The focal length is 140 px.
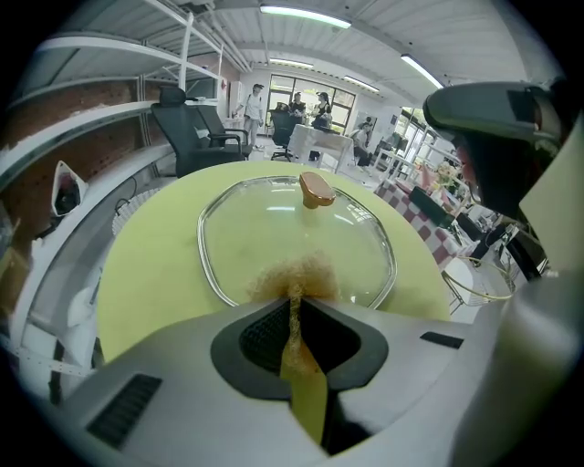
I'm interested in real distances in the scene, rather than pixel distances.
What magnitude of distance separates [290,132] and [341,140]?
1139 millimetres

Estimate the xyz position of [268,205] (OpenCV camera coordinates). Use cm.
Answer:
(-4.2, -4.1, 23.9)

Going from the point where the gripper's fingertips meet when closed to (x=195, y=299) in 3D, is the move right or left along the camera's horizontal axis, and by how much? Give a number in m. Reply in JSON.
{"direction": "left", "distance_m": 0.103}

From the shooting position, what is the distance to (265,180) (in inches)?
11.67

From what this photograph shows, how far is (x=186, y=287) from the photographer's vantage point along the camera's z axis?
0.116m

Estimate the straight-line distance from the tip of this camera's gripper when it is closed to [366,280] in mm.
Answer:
105

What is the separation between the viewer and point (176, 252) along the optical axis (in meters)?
0.141

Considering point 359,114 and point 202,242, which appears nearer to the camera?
point 202,242

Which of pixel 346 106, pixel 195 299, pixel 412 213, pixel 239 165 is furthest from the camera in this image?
pixel 346 106

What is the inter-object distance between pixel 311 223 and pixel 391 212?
0.251 m

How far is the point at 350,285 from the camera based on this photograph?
0.514 ft

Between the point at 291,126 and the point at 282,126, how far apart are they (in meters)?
0.176

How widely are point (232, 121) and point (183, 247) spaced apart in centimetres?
375.8

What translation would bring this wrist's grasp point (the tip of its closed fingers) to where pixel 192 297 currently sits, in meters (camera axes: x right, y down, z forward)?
(-0.108, 0.015, 0.001)

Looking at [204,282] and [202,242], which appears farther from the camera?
[202,242]

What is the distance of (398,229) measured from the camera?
0.267m

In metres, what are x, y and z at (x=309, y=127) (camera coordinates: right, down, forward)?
(0.211, -1.259, 1.482)

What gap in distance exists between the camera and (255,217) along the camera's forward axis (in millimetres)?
212

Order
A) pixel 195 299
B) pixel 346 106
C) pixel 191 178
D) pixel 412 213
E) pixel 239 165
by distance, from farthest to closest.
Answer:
pixel 346 106 > pixel 412 213 > pixel 239 165 > pixel 191 178 > pixel 195 299

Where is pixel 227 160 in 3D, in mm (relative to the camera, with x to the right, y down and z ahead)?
(-586, -612, 1108)

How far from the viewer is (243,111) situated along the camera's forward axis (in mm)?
2644

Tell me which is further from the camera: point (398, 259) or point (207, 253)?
point (398, 259)

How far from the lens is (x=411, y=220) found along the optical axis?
2.095ft

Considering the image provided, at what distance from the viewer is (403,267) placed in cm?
18.8

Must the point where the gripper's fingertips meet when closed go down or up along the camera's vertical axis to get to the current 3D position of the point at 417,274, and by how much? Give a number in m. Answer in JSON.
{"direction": "down", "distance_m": 0.024}

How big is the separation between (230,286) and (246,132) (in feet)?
6.980

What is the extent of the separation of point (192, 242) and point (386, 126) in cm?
715.3
